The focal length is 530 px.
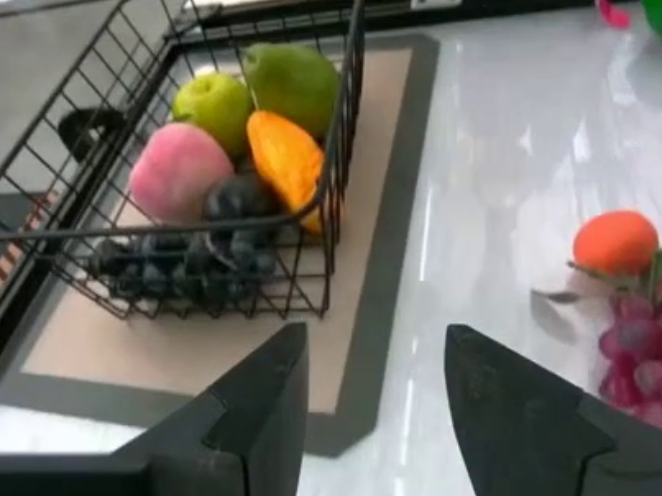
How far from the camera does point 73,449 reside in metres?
0.338

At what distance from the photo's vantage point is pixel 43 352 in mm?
393

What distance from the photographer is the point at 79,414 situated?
35.1cm

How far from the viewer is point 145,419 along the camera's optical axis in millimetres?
338

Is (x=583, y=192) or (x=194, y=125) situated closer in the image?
(x=583, y=192)

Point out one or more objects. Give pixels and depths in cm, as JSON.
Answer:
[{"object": "orange mango", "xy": [285, 156], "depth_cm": 38.3}]

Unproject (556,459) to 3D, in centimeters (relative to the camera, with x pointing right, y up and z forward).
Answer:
(2.7, -2.5, 6.3)

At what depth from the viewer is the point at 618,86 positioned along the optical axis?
1.370 ft

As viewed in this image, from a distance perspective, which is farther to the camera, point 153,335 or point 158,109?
point 158,109

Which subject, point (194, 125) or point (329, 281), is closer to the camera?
point (329, 281)

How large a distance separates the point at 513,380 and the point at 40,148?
2.380 meters

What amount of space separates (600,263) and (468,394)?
9.61 inches

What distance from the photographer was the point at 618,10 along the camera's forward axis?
46.0cm

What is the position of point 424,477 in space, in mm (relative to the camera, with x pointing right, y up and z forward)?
(49, -121, 278)

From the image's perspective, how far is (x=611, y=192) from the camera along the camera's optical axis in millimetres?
358

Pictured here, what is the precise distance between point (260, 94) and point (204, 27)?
10.36 inches

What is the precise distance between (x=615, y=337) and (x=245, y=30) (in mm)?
505

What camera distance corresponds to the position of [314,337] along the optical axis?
34.6 centimetres
